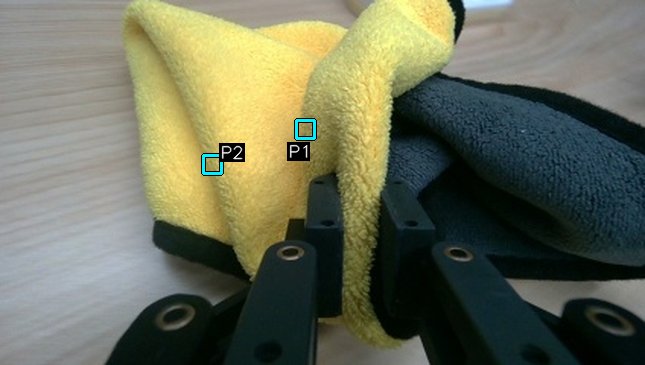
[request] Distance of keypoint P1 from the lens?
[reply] about 11.1 cm
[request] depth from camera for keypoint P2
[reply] about 10.7 cm
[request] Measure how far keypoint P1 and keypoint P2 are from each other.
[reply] about 3.2 cm
